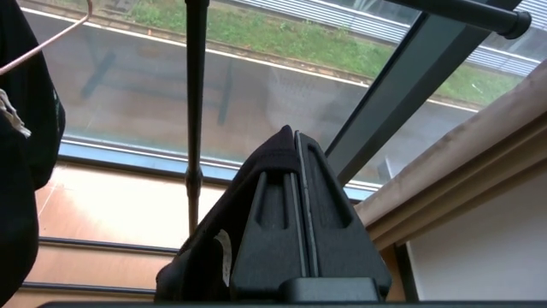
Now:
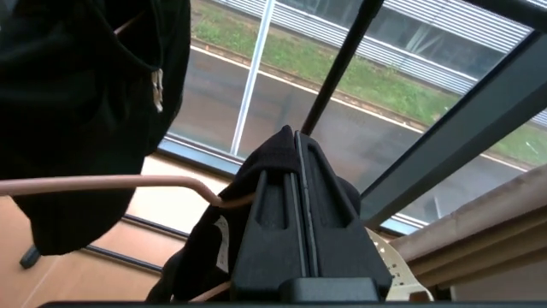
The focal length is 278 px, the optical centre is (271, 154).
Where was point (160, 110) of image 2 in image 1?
[28, 135]
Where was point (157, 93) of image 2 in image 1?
[12, 117]
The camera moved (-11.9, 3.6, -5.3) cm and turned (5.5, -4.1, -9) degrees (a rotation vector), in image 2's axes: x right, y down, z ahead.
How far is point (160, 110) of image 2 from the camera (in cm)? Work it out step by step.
In image 1: (28, 135)
Lens distortion: small
Corrected for the turn = (28, 135) rotated by (-5.5, 4.1, 9) degrees = (66, 128)
Disparity in x = 66 - 160 = -94 px
Pixels from centre = 66 - 271 = -205 px
Depth = (focal length · move right - pixels from centre · move ahead) / disparity = (278 · (-11.9) - (-205) · (-5.3)) / (-94) = (-3308.2 - 1086.5) / (-94) = -4394.7 / (-94) = 46.8 cm
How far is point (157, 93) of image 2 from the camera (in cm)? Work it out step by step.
In image 1: (12, 117)
Lens distortion: small
Corrected for the turn = (12, 117) rotated by (-5.5, 4.1, 9) degrees = (56, 110)
Disparity in x = 56 - 157 = -101 px
Pixels from centre = 56 - 271 = -215 px
Depth = (focal length · move right - pixels from centre · move ahead) / disparity = (278 · (-11.9) - (-215) · (-5.3)) / (-101) = (-3308.2 - 1139.5) / (-101) = -4447.7 / (-101) = 44.0 cm
